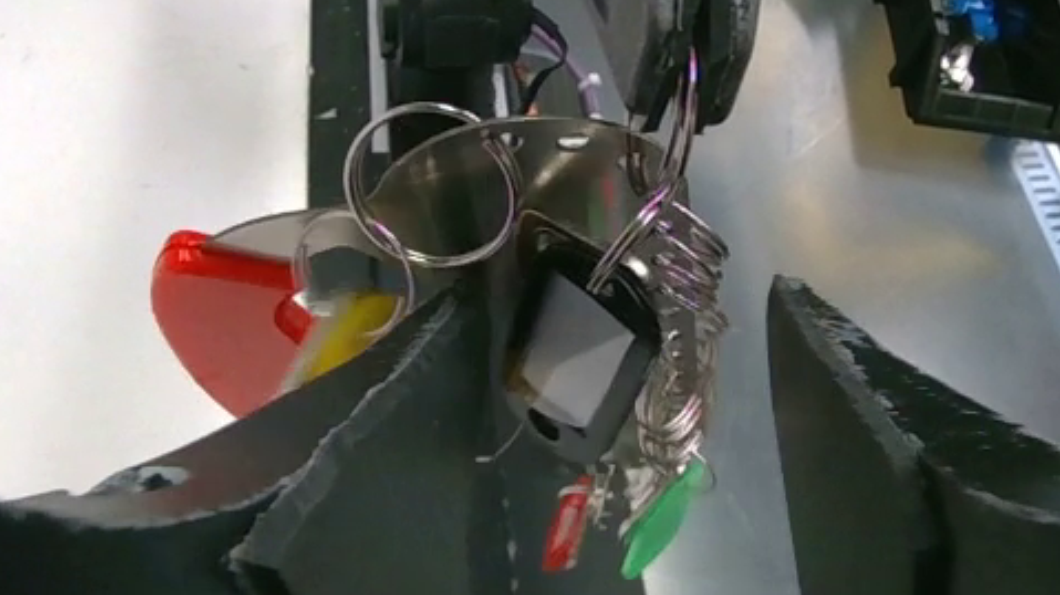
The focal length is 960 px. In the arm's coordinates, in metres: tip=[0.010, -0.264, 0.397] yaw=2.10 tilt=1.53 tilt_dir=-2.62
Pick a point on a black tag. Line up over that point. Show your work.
Black tag: pixel (583, 346)
Where the gripper would land: (632, 299)
Offset right in the picture ≈ -0.009 m
Offset up in the picture ≈ -0.013 m
Picture right, in the arm's axes = (cos(yaw), sin(yaw)) = (cos(2.10), sin(2.10)) = (-0.505, 0.863)
Picture up, in the arm's axes = (-sin(yaw), cos(yaw)) = (-0.863, -0.505)
Move = offset right · picture right + offset up · picture up = -0.009 · (-0.505, 0.863) + (-0.013) · (-0.863, -0.505) = (0.016, -0.001) m
Goal = tip + move = (0.010, -0.264) + (0.016, -0.001) = (0.026, -0.265) m
Distance to move = √(0.016² + (-0.001)²) = 0.016 m
Lined up to begin with (within 0.02 m)? 0.016 < 0.02, so yes
